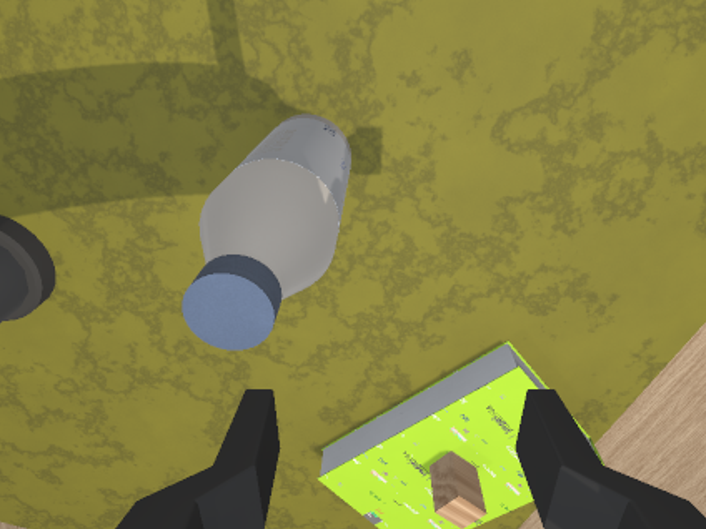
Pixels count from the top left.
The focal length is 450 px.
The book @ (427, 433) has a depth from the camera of 39.6cm.
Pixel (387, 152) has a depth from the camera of 31.4cm.
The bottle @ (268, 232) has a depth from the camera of 16.8cm.
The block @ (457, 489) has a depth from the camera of 37.2cm.
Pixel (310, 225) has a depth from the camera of 18.3cm.
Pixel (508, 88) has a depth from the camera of 29.0cm.
